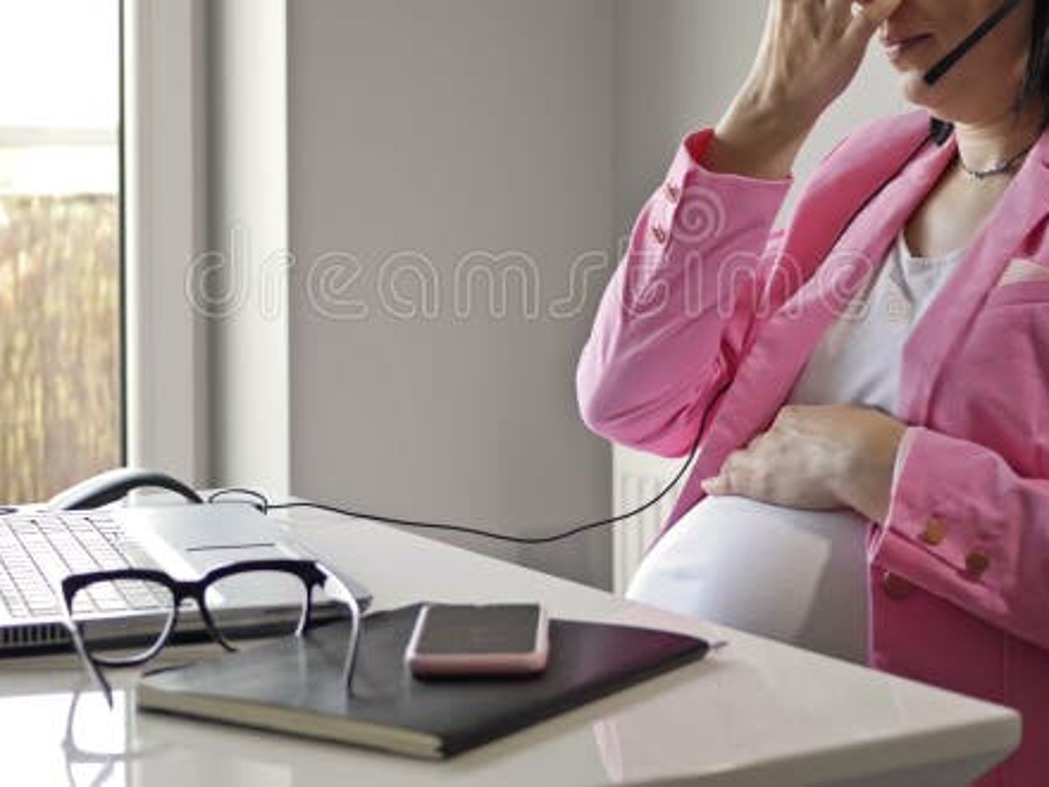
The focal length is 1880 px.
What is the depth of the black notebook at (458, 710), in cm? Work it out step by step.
Opposite edges: (136, 699), (709, 646)
Physical size parallel to the image plane ≈ 25.4 cm
Apparent size = √((709 - 136)² + (699 - 646)²) = 575 px
Depth = focal length · physical size / apparent size = 1880 · 25.4 / 575 = 83.0 cm
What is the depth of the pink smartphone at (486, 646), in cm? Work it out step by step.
Opposite edges: (408, 642), (550, 642)
Physical size parallel to the image plane ≈ 6.5 cm
Apparent size = 550 - 408 = 142 px
Depth = focal length · physical size / apparent size = 1880 · 6.5 / 142 = 86.1 cm
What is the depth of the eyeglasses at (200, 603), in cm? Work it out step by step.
Opposite edges: (71, 640), (361, 606)
Physical size parallel to the image plane ≈ 15.0 cm
Apparent size = √((361 - 71)² + (640 - 606)²) = 292 px
Depth = focal length · physical size / apparent size = 1880 · 15.0 / 292 = 96.6 cm
